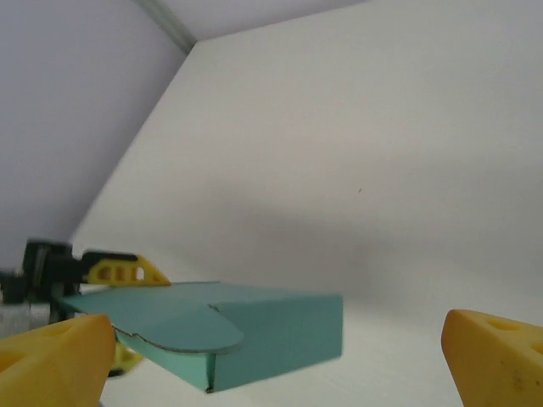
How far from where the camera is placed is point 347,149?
1.344ft

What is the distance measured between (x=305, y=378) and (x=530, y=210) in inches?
9.68

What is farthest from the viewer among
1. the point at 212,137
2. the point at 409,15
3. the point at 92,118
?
the point at 92,118

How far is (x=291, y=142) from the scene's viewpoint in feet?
1.54

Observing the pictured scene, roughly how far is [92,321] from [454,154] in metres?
0.35

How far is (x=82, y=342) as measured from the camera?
0.08 meters

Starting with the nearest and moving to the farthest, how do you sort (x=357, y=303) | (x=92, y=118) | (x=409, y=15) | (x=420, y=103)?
(x=357, y=303)
(x=420, y=103)
(x=409, y=15)
(x=92, y=118)

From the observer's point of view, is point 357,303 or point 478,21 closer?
point 357,303

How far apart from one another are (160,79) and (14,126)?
340 mm

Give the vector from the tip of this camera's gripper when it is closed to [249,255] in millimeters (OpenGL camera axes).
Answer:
(-31, -30, -319)

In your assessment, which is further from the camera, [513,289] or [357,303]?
[357,303]

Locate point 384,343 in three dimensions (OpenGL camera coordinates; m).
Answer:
(0.097, -0.122, -0.286)

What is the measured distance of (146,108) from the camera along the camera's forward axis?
82.1 centimetres

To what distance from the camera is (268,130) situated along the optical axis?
509mm

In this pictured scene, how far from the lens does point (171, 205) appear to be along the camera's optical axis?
55.1 cm

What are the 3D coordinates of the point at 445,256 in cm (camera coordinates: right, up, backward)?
(15.3, -4.8, -29.4)

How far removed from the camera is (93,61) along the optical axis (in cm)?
71.2

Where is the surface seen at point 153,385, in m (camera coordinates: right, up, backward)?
(-0.143, -0.219, -0.393)

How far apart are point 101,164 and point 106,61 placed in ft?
0.76

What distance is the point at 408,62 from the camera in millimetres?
423

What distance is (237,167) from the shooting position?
0.51 m

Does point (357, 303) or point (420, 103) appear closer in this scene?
point (357, 303)

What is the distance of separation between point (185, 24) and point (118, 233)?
20.95 inches

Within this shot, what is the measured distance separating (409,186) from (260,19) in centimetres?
51.5

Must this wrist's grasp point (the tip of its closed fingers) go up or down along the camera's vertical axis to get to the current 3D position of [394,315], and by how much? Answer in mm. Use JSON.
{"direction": "down", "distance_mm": 65}

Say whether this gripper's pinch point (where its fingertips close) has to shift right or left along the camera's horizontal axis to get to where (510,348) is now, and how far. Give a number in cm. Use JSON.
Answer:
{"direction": "right", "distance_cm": 4.9}

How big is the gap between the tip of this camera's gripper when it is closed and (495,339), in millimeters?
53
